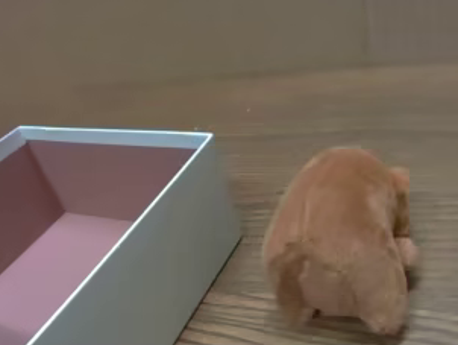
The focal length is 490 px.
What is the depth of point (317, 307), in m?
0.29
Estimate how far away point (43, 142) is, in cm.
38.7
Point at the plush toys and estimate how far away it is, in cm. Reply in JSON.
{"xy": [345, 256], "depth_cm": 25.6}
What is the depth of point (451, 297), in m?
0.30
